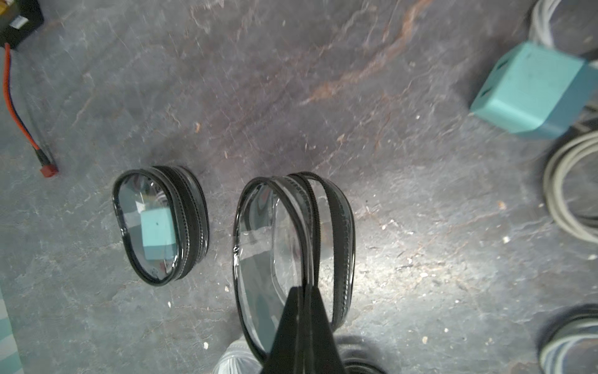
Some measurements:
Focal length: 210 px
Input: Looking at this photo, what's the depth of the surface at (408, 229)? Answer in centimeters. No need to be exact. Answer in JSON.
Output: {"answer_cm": 17}
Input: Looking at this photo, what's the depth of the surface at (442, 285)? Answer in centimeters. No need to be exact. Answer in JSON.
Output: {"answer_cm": 17}
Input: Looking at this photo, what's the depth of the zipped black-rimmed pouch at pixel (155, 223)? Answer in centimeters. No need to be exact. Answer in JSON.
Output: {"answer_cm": 19}
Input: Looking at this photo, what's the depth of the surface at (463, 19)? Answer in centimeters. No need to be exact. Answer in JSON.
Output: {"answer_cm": 15}
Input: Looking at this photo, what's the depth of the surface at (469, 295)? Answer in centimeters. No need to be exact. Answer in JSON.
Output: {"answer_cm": 17}
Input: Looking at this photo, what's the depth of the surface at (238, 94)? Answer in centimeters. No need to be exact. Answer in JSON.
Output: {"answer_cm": 20}
